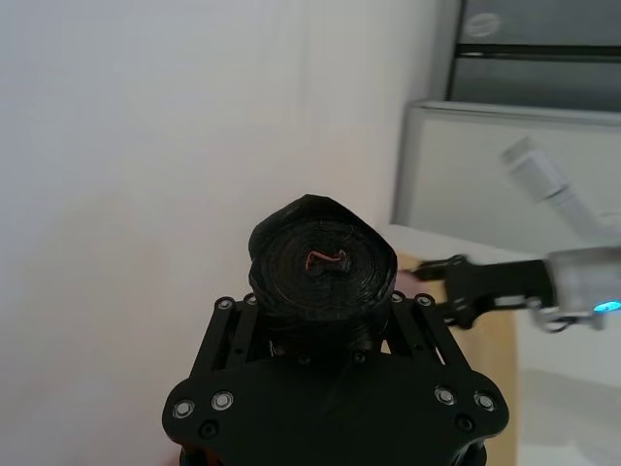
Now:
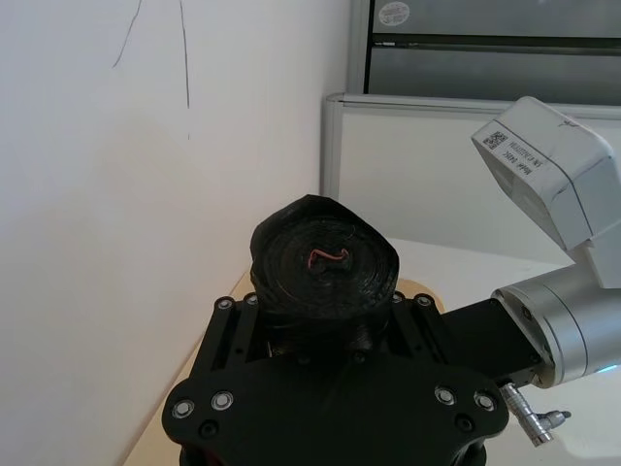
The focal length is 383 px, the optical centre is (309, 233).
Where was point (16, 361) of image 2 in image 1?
[173, 282]
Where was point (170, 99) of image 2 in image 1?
[288, 97]
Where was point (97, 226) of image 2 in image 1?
[230, 191]
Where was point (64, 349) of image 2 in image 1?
[199, 282]
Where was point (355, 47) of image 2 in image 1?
[440, 56]
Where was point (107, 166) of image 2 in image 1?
[242, 145]
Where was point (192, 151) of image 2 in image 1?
[298, 141]
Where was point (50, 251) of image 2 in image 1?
[202, 205]
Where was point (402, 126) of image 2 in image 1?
[482, 133]
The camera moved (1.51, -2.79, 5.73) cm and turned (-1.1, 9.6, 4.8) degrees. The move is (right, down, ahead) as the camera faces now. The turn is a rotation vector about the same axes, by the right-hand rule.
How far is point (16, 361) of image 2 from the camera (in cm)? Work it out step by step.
In image 1: (173, 282)
Lens distortion: small
Without the rotation = (173, 282) rotated by (1.1, -9.6, -4.8) degrees = (101, 293)
Shift in x = 101 - 16 = 85 px
Pixels from centre = 101 - 309 = -208 px
Depth = (focal length * move right - pixels from centre * move ahead) / shift = (383 * 1.51 - (-208) * 5.73) / 85 = (578.33 - (-1191.84)) / 85 = 1770.17 / 85 = 20.8 cm
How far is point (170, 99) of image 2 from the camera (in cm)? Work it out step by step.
In image 1: (288, 97)
Lens distortion: small
Without the rotation = (288, 97) rotated by (1.1, -9.6, -4.8) degrees = (210, 90)
Shift in x = 210 - 170 = 40 px
Pixels from centre = 210 - 309 = -99 px
Depth = (focal length * move right - pixels from centre * move ahead) / shift = (383 * 1.51 - (-99) * 5.73) / 40 = (578.33 - (-567.27)) / 40 = 1145.6 / 40 = 28.6 cm
